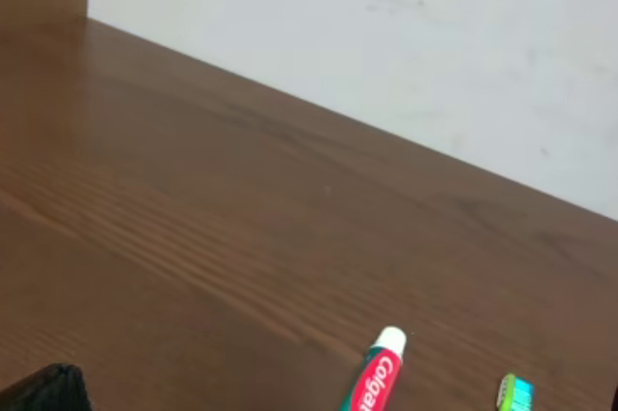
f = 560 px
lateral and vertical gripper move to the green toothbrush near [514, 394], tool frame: Right 10.6 cm, down 18.1 cm.
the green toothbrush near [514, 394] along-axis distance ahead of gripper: 17.3 cm.
